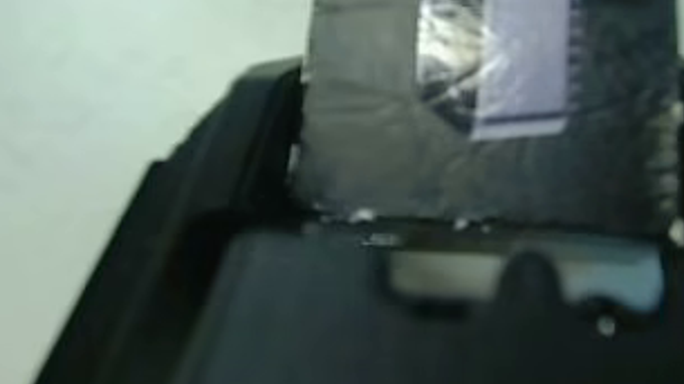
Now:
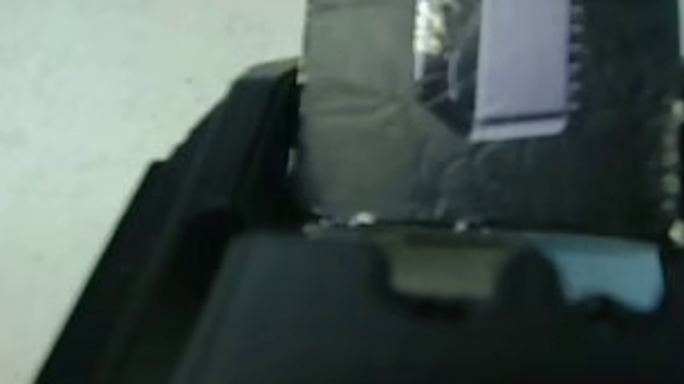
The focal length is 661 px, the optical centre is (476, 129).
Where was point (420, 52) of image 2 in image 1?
moved
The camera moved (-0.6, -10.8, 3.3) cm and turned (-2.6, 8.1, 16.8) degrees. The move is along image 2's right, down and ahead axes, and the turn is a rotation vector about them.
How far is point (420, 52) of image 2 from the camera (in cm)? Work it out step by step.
Match in image 1: it moved, so can't triangulate
Estimated depth ≈ 9.6 cm
